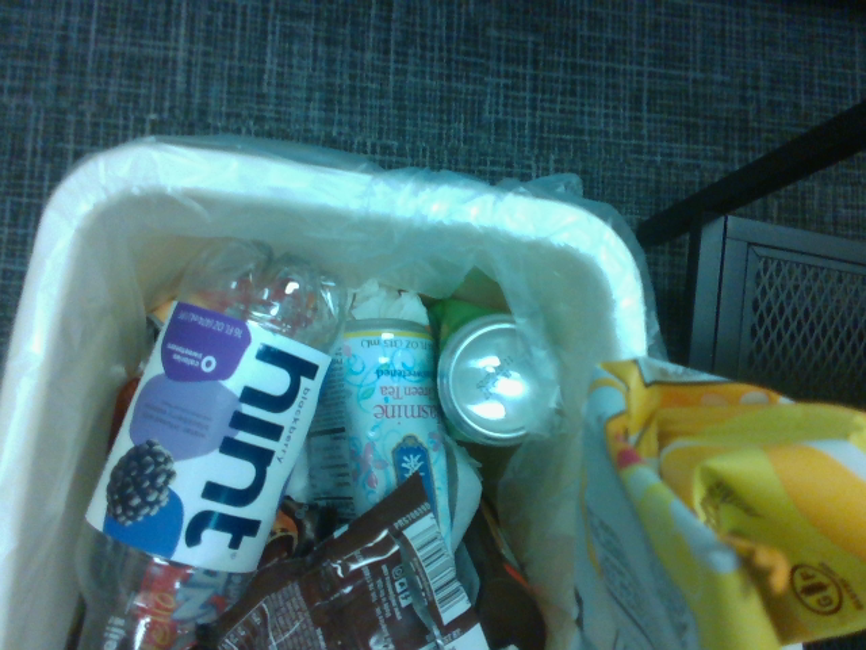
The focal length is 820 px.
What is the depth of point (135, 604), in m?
0.33
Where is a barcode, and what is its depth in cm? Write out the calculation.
Position in the image: (425, 538)
Edges: (417, 521), (458, 615)
Span in pixels = sqrt((458 - 417)**2 + (615 - 521)**2) = 103 px
True span ~ 4.4 cm
Depth = focal length * true span / span in pixels = 820 * 4.4 / 103 = 35.0 cm
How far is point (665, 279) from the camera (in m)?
0.85
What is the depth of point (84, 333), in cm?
32.5
